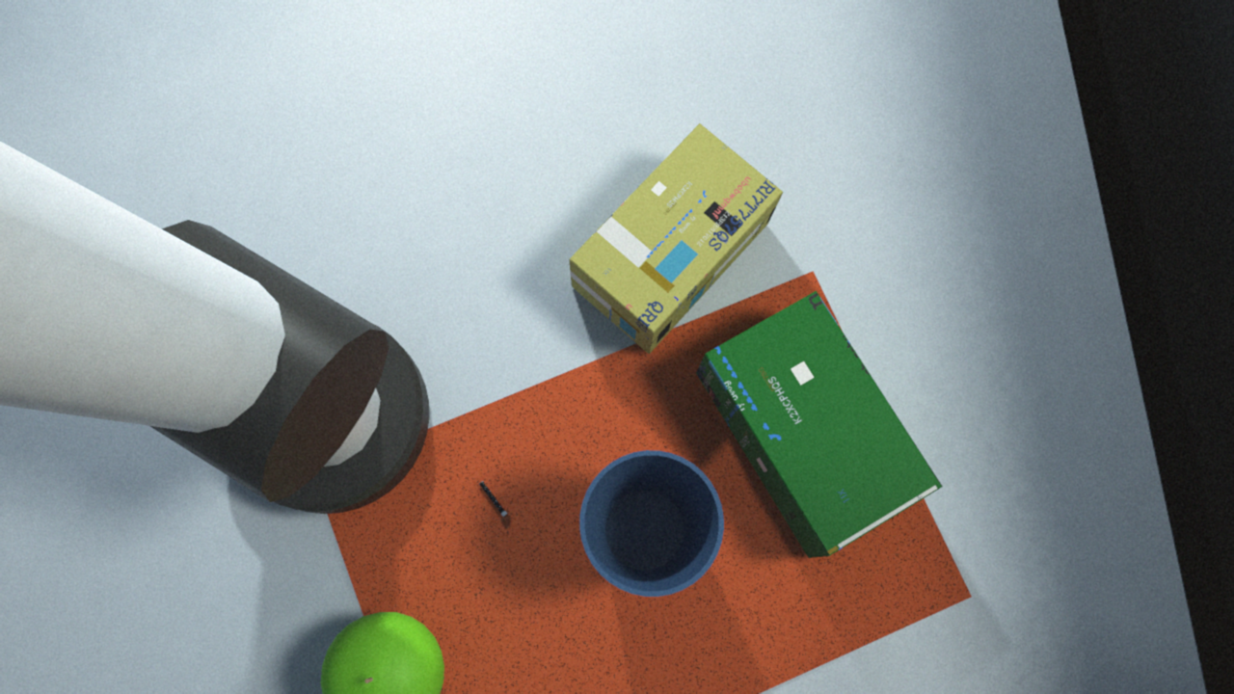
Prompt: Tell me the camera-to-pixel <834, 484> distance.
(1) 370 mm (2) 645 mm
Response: (2)

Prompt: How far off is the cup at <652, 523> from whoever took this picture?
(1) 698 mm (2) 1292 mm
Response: (1)

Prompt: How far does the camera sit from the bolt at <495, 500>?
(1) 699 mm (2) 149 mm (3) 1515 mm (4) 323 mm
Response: (1)

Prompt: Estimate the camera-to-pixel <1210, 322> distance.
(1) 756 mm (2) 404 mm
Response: (1)

